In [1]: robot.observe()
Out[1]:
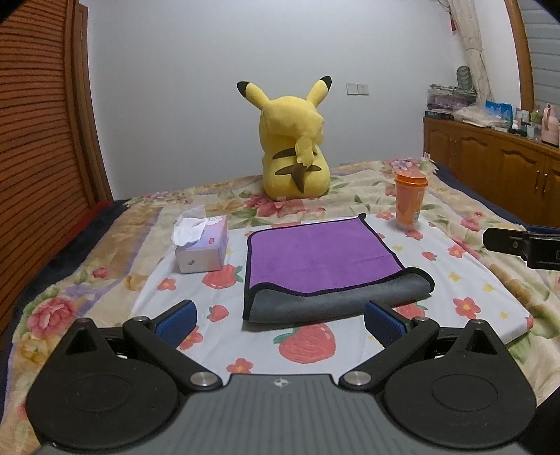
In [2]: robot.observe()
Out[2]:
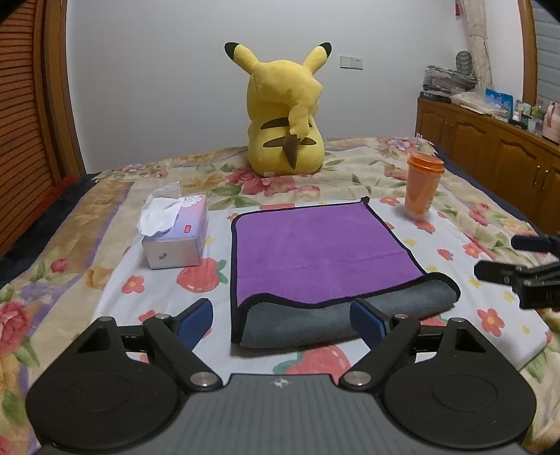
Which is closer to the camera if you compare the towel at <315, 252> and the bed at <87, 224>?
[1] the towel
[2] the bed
[1]
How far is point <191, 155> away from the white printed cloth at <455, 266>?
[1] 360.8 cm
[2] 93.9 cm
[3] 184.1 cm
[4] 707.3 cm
[2]
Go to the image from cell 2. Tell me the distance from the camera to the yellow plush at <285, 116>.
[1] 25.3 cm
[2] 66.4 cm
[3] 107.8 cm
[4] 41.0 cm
[2]
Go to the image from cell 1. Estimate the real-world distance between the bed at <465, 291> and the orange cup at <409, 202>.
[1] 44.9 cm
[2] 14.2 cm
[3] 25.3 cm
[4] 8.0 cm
[3]
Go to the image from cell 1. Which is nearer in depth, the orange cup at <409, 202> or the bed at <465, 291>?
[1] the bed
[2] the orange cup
[1]
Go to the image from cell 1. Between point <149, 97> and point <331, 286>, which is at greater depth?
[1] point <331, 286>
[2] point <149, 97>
[2]
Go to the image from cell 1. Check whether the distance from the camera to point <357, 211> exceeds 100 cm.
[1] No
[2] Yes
[1]
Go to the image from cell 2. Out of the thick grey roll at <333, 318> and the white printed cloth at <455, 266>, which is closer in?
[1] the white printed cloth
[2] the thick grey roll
[2]
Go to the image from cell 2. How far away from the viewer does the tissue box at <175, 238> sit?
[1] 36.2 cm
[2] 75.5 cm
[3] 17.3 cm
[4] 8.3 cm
[1]
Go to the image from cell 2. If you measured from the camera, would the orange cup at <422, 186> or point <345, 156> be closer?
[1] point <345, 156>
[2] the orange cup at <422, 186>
[2]
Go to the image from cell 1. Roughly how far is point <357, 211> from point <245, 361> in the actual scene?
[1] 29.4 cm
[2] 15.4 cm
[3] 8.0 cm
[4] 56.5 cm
[4]
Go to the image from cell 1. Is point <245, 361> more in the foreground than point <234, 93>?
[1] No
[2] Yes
[2]
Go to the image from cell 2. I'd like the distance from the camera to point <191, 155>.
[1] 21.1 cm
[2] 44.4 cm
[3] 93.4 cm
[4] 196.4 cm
[3]
